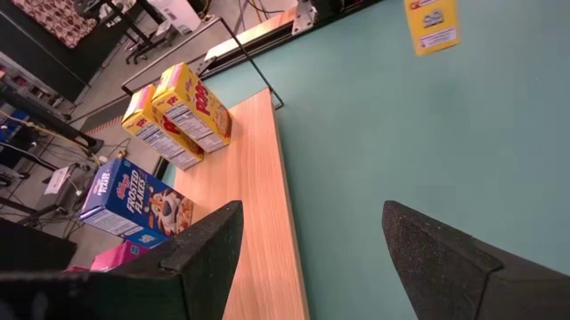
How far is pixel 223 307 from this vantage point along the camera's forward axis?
0.086 metres

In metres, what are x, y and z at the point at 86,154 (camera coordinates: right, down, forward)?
(-2.259, -0.100, 3.212)

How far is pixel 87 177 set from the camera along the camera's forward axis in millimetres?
2973

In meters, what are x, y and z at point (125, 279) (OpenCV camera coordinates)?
(-0.024, 0.017, 0.042)

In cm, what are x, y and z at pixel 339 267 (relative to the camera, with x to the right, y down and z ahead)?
(5.4, 10.9, 30.2)

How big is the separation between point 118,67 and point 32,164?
2033mm

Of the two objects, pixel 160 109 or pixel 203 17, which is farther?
pixel 203 17

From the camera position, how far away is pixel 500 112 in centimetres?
30.9

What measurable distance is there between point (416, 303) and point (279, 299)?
211mm

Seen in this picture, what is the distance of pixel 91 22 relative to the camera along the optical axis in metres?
4.948

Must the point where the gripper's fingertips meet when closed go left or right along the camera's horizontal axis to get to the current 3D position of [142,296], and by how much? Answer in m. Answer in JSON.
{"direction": "left", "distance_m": 0.033}

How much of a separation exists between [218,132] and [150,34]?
4899mm

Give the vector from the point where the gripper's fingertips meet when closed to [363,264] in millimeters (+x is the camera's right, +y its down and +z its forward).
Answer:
(67, 84, 182)

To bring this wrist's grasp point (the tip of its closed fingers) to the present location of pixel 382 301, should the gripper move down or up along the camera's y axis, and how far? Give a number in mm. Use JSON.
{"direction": "down", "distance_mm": 109}

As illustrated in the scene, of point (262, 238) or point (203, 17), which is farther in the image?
point (203, 17)

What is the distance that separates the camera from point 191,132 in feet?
1.385

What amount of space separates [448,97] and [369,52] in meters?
0.172

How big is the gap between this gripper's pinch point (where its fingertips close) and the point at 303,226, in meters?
0.250

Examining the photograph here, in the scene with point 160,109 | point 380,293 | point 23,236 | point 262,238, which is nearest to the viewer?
point 380,293

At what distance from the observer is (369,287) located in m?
0.277

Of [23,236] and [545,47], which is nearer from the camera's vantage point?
[545,47]

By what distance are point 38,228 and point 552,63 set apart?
366.8 cm

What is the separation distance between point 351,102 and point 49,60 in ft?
18.959

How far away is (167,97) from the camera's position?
37.8 centimetres

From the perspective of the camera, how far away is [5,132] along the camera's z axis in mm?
2907

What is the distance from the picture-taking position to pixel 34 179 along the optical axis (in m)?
3.458

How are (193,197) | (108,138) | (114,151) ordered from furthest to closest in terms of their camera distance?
(108,138) → (114,151) → (193,197)
